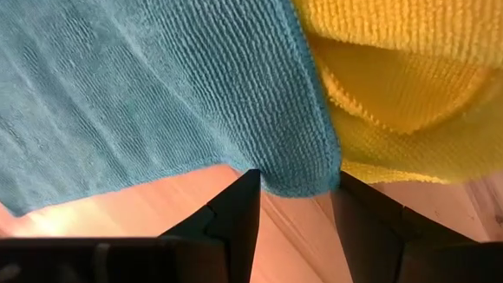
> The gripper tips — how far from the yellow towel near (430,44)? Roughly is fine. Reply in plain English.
Distance from the claw tips to the yellow towel near (430,44) is estimated at 6cm.
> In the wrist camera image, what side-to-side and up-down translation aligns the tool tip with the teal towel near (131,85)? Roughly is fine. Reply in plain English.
The in-plane displacement between the gripper axis and the teal towel near (131,85) amounts to 8cm left and 3cm up.
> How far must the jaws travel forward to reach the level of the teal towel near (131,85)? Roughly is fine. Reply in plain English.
For the fingertips to be even with the teal towel near (131,85), the arm must advance 5cm.
